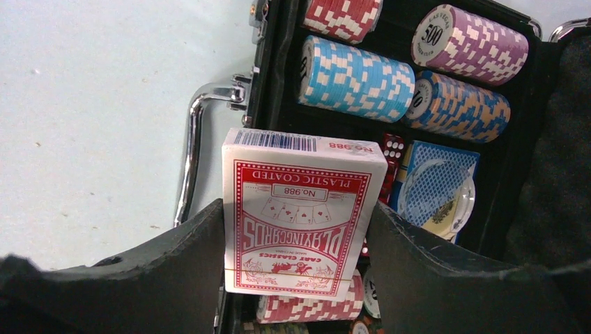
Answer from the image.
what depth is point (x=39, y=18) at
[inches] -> About 6.2 inches
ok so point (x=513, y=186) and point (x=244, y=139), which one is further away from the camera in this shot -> Point (x=513, y=186)
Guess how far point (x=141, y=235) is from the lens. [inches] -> About 7.7 inches
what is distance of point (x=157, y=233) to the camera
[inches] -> About 7.8 inches
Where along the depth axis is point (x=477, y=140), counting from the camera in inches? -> About 8.6 inches
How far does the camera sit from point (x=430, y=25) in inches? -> About 7.9 inches
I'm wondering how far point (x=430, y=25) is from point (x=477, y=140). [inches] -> About 3.5 inches
